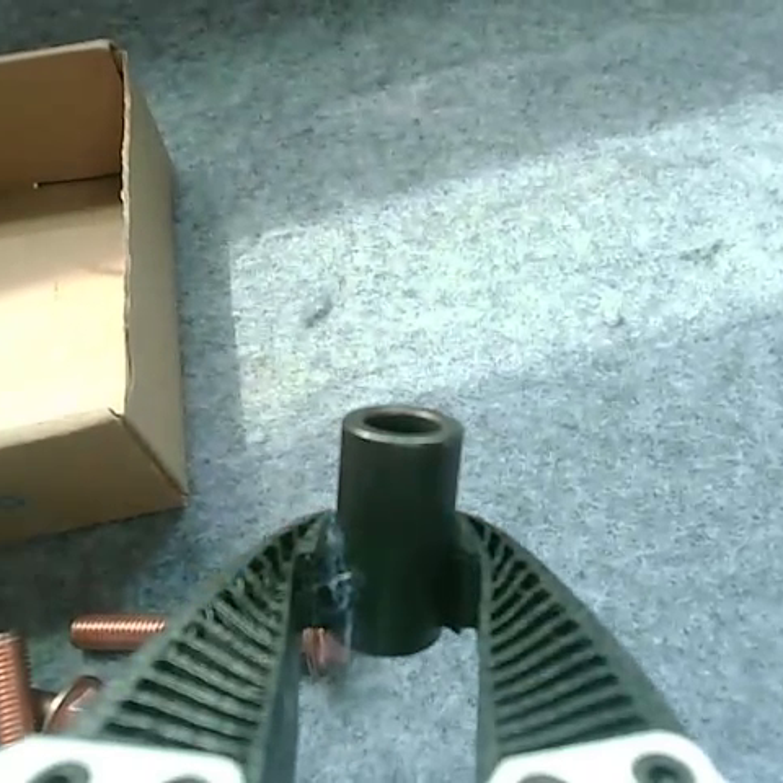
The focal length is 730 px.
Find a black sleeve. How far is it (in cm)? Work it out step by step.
Location: (398, 488)
Edge pixels: (396, 406), (408, 655)
Apparent size = sqrt((408 - 396)^2 + (655 - 406)^2) = 249 px
Physical size ≈ 4.0 cm
Distance from the camera = focal length * physical size / apparent size = 730 * 4.0 / 249 = 11.7 cm
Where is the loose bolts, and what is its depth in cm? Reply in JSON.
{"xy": [113, 632], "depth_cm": 19.3}
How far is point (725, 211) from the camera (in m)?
0.27
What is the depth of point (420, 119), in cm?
30.4
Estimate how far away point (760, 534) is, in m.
0.21
